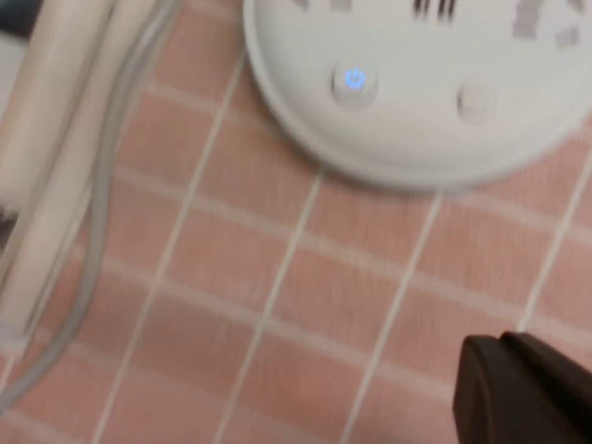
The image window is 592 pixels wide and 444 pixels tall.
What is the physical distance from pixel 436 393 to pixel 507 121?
109 mm

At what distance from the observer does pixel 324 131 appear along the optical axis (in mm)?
202

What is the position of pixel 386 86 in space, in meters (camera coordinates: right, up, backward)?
(0.032, 0.048, -0.197)

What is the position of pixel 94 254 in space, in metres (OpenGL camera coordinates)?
(-0.085, -0.014, -0.235)

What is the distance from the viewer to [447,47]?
195mm

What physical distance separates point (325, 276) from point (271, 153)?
5.5 centimetres

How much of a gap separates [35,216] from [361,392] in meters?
0.15

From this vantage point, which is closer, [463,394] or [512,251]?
[463,394]

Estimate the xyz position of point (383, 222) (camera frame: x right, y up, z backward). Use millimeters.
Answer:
(35, 0, -227)

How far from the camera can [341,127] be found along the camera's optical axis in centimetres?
20.0

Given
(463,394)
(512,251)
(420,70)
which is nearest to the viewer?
(463,394)

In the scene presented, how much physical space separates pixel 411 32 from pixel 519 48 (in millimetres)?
37

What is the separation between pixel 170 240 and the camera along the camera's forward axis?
234 mm

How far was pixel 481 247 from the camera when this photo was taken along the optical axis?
223 mm

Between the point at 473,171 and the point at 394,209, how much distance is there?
0.124 ft

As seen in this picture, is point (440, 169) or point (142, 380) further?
point (142, 380)

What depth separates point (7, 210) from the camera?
0.699 ft

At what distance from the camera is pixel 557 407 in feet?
0.29

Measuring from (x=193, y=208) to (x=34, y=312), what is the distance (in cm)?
8.1

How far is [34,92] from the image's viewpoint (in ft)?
0.68

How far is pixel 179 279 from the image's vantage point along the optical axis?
9.19 inches

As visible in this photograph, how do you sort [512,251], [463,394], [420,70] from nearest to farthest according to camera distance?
[463,394], [420,70], [512,251]
